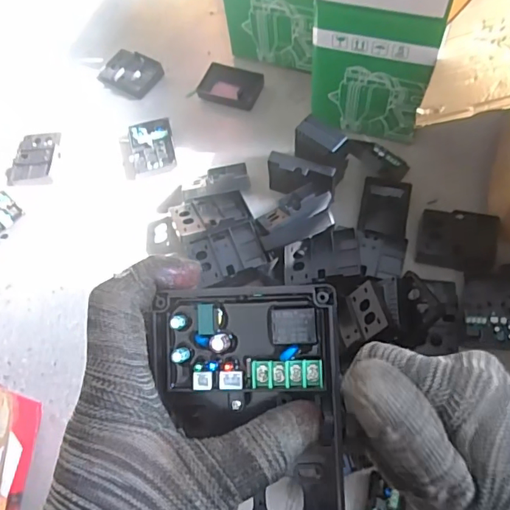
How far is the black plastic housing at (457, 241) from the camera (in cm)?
84.7
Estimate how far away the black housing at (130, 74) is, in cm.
108.6
